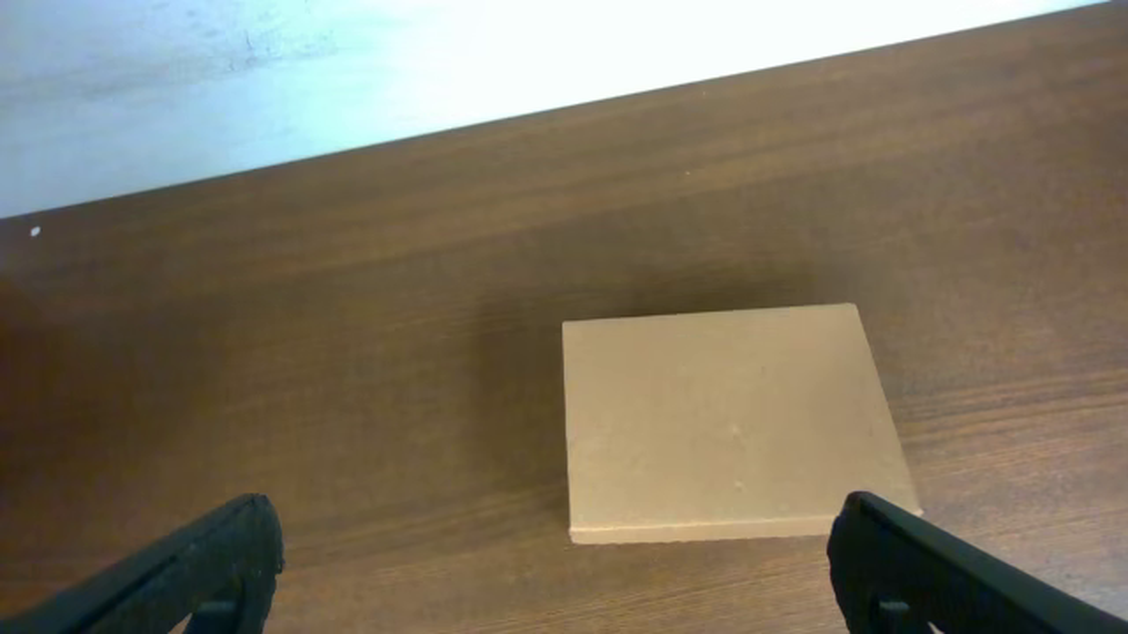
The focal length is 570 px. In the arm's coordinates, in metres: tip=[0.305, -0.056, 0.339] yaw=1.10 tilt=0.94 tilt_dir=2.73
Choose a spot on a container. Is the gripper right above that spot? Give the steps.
Container: at (723, 423)
Spot straight below the gripper: (602, 594)
Offset right in the picture ≈ 0.078 m
Offset up in the picture ≈ 0.091 m
Picture right, in the arm's axes = (cos(yaw), sin(yaw)) = (cos(1.10), sin(1.10)) = (0.454, 0.891)
Picture up, in the arm's axes = (-sin(yaw), cos(yaw)) = (-0.891, 0.454)
Move = offset right × picture right + offset up × picture up = 0.078 × (0.454, 0.891) + 0.091 × (-0.891, 0.454) = (-0.046, 0.111) m
Goal = tip + move = (0.305, -0.056) + (-0.046, 0.111) = (0.259, 0.055) m
Distance to move = √((-0.046)² + 0.111²) = 0.120 m
Lined up (within 0.02 m)? 0.120 ≥ 0.02, so no
